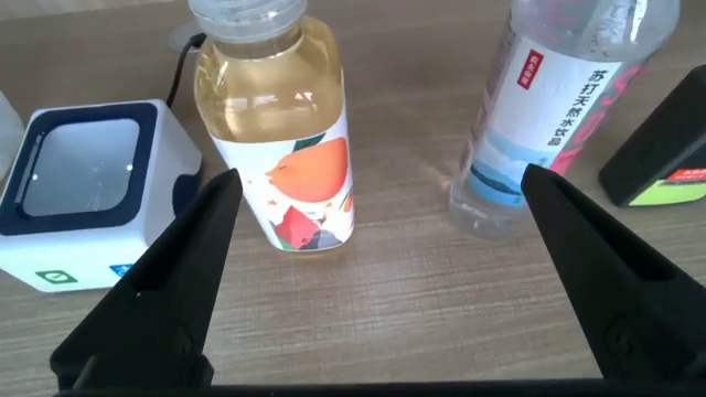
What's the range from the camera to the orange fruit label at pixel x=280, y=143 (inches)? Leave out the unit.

6.0

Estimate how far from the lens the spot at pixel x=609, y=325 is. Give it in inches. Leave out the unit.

3.1

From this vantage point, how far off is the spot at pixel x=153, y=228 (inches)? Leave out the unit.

8.4

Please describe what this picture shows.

Two black gripper fingers extend over a brown tabletop on which two labelled bottles stand between a white cube-shaped object and a black object.

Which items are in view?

A bottle of pale amber liquid, a clear bottle with a blue and white label, a white cube-shaped object with a dark-framed top, a black object with a green and red marking, a black cable, and two black gripper fingers are in view.

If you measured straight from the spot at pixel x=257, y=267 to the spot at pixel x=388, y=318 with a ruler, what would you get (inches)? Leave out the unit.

3.7

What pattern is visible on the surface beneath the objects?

A wood grain pattern.

